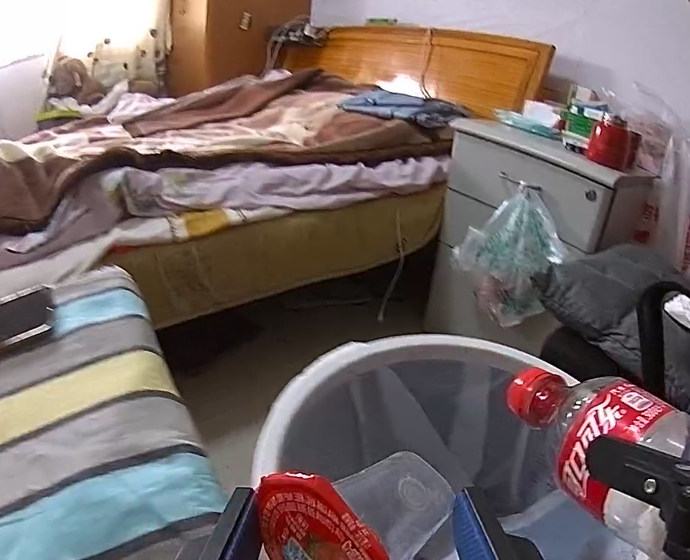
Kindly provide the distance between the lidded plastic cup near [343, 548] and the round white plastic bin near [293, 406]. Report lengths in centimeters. about 17.9 centimeters
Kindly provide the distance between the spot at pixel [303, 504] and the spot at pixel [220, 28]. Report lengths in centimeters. about 231.1 centimeters
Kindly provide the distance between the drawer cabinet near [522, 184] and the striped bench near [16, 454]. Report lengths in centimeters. about 87.9 centimeters
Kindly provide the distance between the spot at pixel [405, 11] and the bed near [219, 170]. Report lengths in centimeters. about 121.1 centimeters
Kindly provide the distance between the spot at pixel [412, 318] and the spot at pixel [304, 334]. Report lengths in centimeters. about 29.4 centimeters
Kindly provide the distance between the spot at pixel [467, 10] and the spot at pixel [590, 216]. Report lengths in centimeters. about 105.1 centimeters
